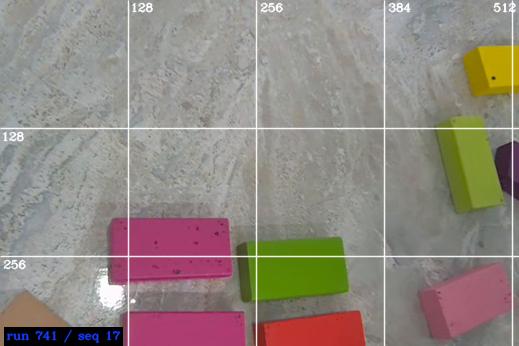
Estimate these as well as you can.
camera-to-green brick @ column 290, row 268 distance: 10 inches
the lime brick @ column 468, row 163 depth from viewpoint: 12 inches
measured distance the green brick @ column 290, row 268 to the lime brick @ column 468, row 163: 6 inches
